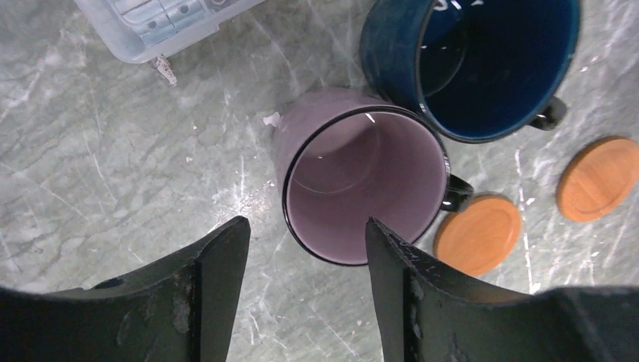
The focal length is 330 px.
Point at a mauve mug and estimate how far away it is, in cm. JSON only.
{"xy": [362, 167], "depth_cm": 24.5}
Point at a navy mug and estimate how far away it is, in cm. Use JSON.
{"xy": [466, 59], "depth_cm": 22.3}
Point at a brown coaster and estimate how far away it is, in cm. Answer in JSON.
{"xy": [600, 176], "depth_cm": 31.4}
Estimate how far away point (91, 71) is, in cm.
18.9
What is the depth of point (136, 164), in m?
0.215
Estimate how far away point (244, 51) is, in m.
0.203
